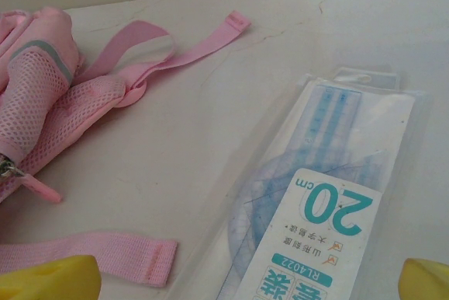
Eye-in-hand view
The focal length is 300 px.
Report the horizontal and vertical correction that brings the gripper in line with the backpack at (38, 94).
A) 14 cm to the right; 2 cm up
B) 14 cm to the right; 2 cm down
C) 14 cm to the left; 2 cm up
D) 14 cm to the left; 2 cm down
=> C
Tool tip moves 20 cm along its heading. Still short of the backpack at (38, 94) afterwards?
A) Yes
B) No
=> B
